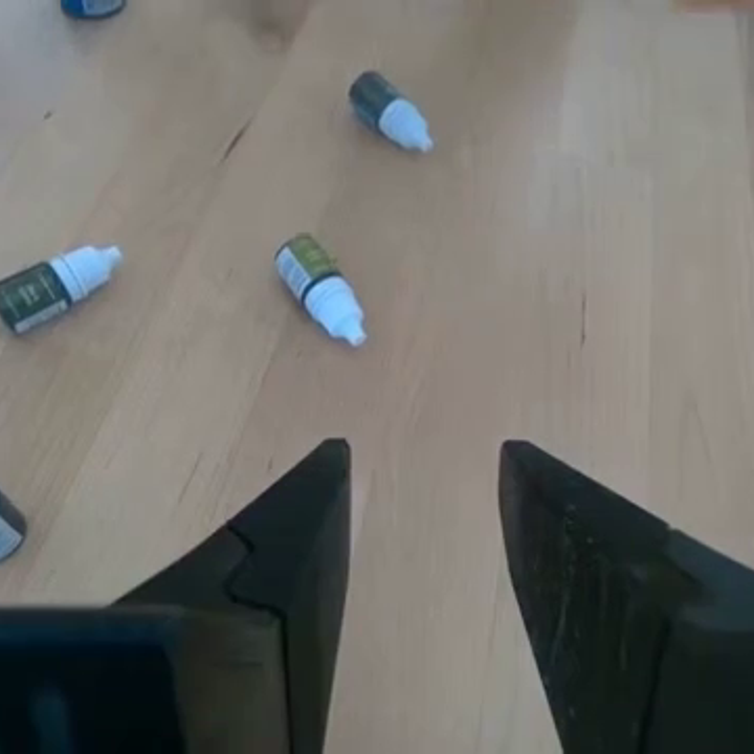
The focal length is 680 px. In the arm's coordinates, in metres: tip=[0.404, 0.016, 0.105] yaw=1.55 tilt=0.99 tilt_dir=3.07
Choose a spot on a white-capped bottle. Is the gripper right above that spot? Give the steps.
White-capped bottle: at (308, 271)
Where the gripper would land: (366, 656)
Offset right in the image ≈ -0.024 m
Offset up in the image ≈ 0.129 m
Image right, in the arm's axes = (cos(yaw), sin(yaw)) = (cos(1.55), sin(1.55)) = (0.021, 1.000)
Image up, in the arm's axes = (-sin(yaw), cos(yaw)) = (-1.000, 0.021)
Move = offset right × image right + offset up × image up = -0.024 × (0.021, 1.000) + 0.129 × (-1.000, 0.021) = (-0.130, -0.021) m
Target = tip + move = (0.404, 0.016) + (-0.130, -0.021) = (0.274, -0.005) m
Length of the move = √((-0.130)² + (-0.021)²) = 0.132 m
Lined up (within 0.02 m)? 0.132 ≥ 0.02, so no
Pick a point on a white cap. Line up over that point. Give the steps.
White cap: at (401, 124)
Where the gripper would land: (366, 656)
Offset right in the image ≈ 0.013 m
Offset up in the image ≈ 0.218 m
Image right, in the arm's axes = (cos(yaw), sin(yaw)) = (cos(1.55), sin(1.55)) = (0.021, 1.000)
Image up, in the arm's axes = (-sin(yaw), cos(yaw)) = (-1.000, 0.021)
Move = offset right × image right + offset up × image up = 0.013 × (0.021, 1.000) + 0.218 × (-1.000, 0.021) = (-0.218, 0.018) m
Target = tip + move = (0.404, 0.016) + (-0.218, 0.018) = (0.186, 0.034) m
Length of the move = √((-0.218)² + 0.018²) = 0.219 m
Lined up before the move (within 0.02 m)? 0.219 ≥ 0.02, so no
